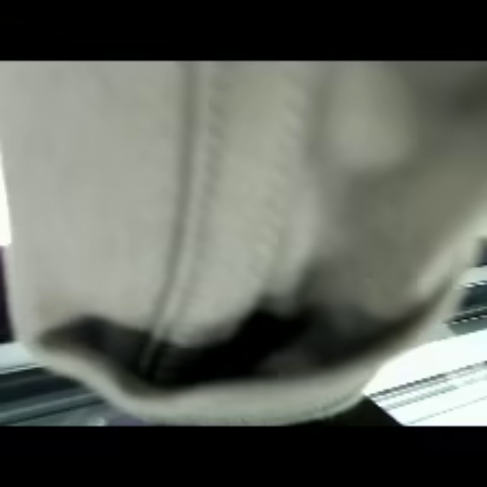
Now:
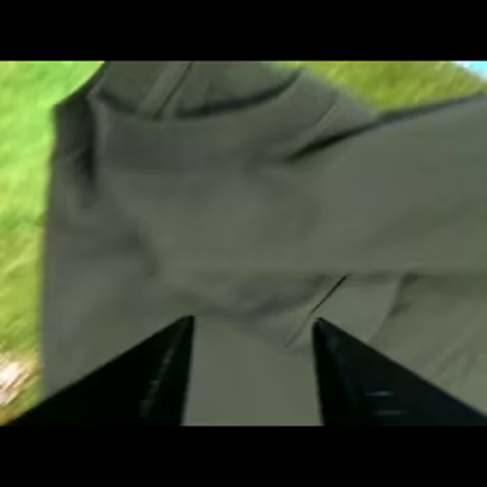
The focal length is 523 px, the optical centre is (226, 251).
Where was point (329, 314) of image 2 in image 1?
out of view
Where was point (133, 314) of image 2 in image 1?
out of view
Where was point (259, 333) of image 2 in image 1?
out of view
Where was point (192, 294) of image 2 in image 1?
out of view
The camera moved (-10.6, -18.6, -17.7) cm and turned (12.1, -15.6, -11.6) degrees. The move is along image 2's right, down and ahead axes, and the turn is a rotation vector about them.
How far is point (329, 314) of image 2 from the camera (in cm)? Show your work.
Same point in image 1: out of view, so can't triangulate
Depth by eye ≈ 31.9 cm
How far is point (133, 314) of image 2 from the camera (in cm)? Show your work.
Same point in image 1: out of view, so can't triangulate
Depth by eye ≈ 29.9 cm
